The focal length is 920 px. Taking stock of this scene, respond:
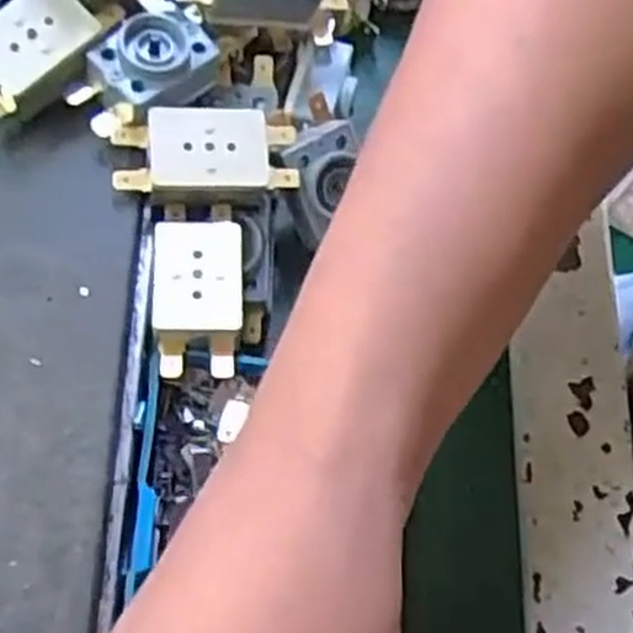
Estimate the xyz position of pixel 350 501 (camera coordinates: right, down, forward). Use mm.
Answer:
(6, 34, 167)

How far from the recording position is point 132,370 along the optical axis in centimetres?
28.1

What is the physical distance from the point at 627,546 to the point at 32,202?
0.22 m

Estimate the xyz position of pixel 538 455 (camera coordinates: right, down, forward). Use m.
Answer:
(0.073, 0.046, 0.306)

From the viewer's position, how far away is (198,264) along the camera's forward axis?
0.28m

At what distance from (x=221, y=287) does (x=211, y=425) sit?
0.142ft

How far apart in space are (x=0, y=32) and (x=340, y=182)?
4.71 inches

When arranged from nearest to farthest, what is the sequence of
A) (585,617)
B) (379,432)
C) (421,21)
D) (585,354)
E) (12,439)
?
1. (379,432)
2. (421,21)
3. (12,439)
4. (585,617)
5. (585,354)

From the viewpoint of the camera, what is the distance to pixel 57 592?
0.24m

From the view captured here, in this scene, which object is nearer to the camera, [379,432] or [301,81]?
[379,432]

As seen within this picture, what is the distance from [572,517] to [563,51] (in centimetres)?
15.7

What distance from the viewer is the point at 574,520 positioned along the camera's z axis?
29.9 centimetres

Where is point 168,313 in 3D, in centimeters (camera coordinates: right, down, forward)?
(-4.5, -0.1, 27.3)

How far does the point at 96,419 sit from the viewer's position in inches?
10.49

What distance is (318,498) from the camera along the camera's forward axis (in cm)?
16.6

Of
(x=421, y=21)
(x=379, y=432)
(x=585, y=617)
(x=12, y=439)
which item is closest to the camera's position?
(x=379, y=432)

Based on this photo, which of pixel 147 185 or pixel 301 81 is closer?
pixel 147 185

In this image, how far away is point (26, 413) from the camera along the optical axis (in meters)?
0.26

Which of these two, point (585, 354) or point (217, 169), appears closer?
point (217, 169)

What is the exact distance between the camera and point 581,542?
297mm

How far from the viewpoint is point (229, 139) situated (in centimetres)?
29.6

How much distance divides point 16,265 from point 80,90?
0.205 feet

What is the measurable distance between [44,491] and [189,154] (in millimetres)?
114
